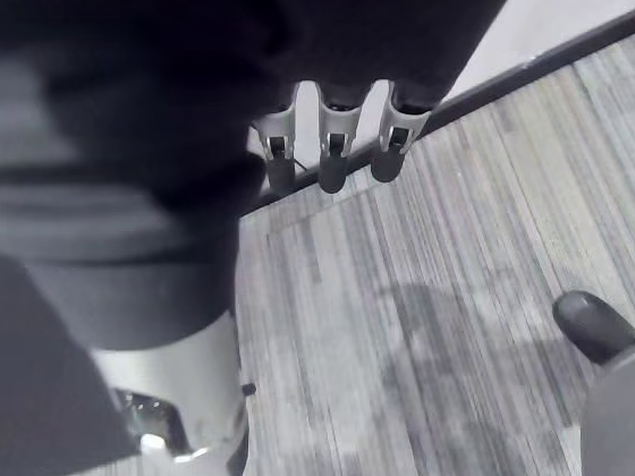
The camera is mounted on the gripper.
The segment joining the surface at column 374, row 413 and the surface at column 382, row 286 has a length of 9.4 inches.
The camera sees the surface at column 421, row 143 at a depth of 28.3 inches.
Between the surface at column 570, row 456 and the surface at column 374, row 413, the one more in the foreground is the surface at column 570, row 456.
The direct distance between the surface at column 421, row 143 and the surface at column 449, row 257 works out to 9.7 inches.
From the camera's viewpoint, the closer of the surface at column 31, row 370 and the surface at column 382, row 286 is the surface at column 31, row 370.
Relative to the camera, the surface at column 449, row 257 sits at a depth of 25.0 inches.
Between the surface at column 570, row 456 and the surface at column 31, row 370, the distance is 29.8 inches.
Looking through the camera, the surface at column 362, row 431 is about 24.4 inches away.
